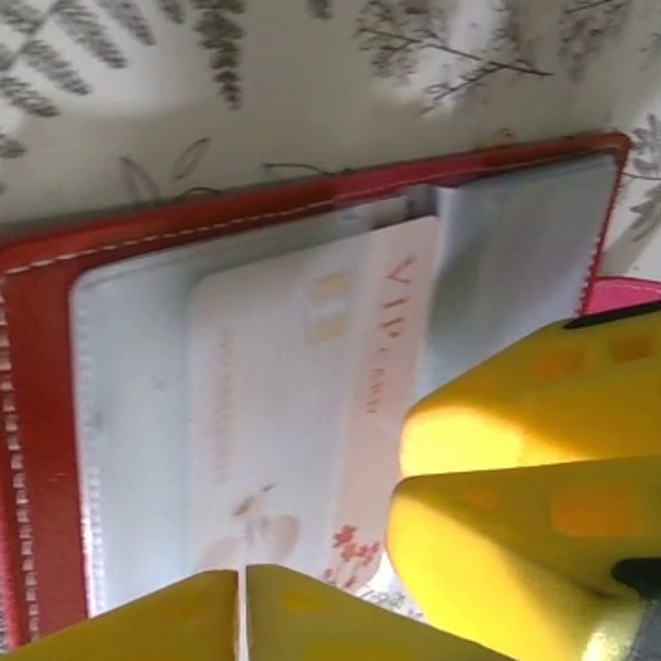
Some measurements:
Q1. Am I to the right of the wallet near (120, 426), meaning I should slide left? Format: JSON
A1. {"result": true}

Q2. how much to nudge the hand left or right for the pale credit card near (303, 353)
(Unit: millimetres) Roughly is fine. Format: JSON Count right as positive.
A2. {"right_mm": 10}

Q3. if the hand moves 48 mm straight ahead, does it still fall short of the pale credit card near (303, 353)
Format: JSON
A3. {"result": false}

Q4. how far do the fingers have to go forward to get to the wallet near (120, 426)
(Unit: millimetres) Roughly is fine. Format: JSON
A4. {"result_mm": 14}

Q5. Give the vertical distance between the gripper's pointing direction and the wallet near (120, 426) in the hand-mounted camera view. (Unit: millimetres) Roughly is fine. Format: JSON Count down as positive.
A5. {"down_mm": -18}

